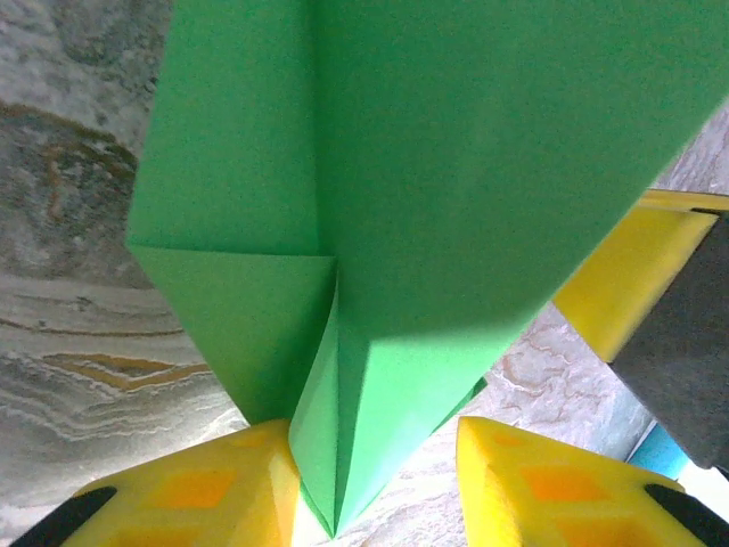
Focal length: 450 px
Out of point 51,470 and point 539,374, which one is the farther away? point 539,374
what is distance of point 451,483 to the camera 19 cm
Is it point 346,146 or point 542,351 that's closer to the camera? point 346,146
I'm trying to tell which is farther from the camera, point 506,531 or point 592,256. point 592,256
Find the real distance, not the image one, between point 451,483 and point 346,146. 17 cm
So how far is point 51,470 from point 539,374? 18 cm
